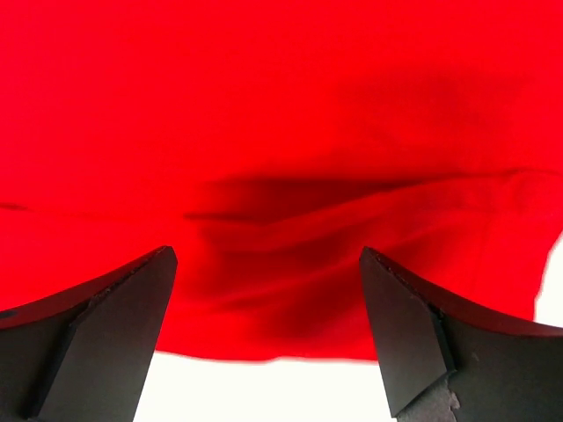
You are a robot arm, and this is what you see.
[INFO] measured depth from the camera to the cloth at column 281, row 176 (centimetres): 16.4
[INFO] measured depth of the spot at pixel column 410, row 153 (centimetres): 15.4
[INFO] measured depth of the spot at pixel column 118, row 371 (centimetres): 9.8
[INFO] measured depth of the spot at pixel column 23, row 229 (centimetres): 19.1
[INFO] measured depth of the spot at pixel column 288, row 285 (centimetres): 18.7
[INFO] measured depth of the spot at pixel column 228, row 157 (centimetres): 16.3
